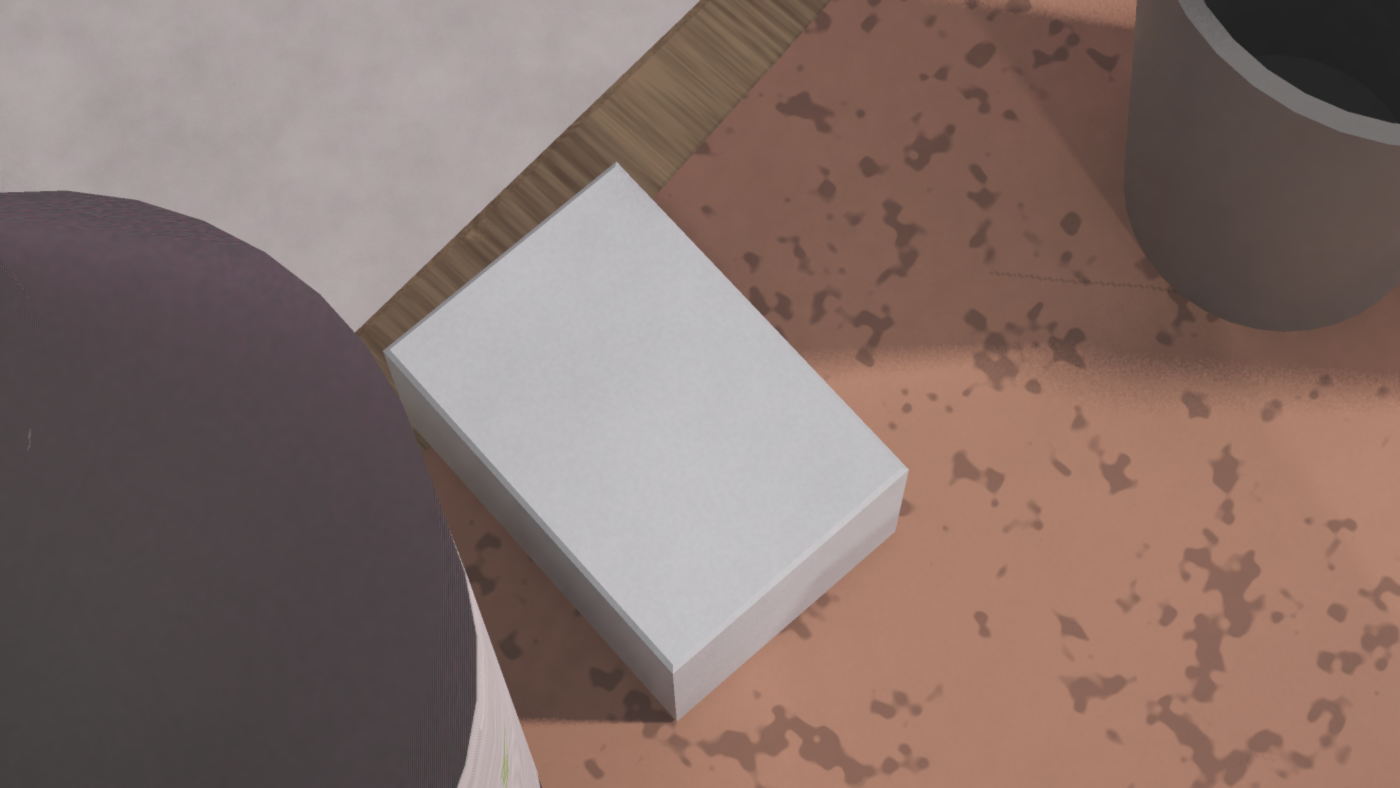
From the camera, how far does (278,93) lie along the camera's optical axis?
1.436 meters

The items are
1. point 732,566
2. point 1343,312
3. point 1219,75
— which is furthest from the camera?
point 1343,312

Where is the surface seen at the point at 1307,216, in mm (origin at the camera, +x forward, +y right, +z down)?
(382, 85, -25)

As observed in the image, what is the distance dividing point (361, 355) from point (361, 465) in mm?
16

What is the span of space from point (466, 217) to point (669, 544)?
1030 mm

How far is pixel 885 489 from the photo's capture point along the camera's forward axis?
399mm

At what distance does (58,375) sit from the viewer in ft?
0.631

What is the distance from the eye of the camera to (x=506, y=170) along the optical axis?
4.662 ft

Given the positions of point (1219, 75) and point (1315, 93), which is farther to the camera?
point (1315, 93)

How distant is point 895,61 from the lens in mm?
459

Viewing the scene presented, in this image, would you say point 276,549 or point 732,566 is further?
point 732,566

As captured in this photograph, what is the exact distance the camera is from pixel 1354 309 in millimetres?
436

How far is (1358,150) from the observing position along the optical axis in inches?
13.82

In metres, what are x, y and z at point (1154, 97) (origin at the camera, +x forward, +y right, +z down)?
(0.390, 0.065, -0.042)

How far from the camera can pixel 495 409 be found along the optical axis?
15.86 inches

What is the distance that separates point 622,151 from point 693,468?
3.00 inches

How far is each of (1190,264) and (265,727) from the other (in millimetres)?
243
